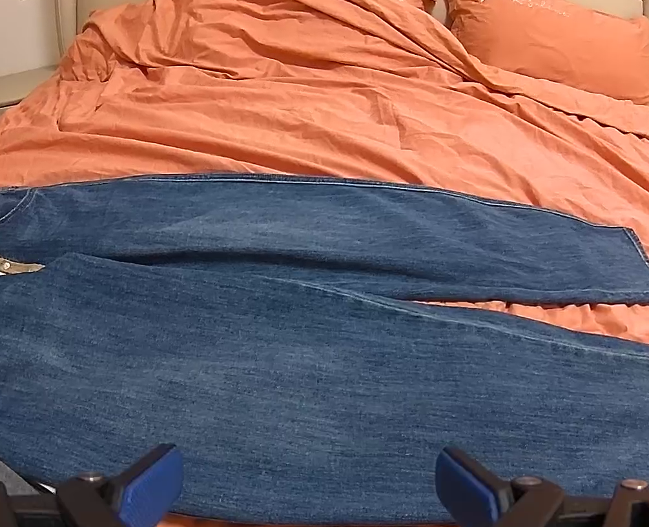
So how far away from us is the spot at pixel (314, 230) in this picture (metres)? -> Approximately 0.535 meters
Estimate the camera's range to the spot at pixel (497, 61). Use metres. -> Approximately 1.091 meters
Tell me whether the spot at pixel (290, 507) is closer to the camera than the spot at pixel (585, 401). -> Yes
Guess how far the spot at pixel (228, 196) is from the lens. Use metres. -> Approximately 0.573 meters
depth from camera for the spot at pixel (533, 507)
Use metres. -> Approximately 0.075 meters
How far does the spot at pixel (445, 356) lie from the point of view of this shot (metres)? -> Approximately 0.381 meters
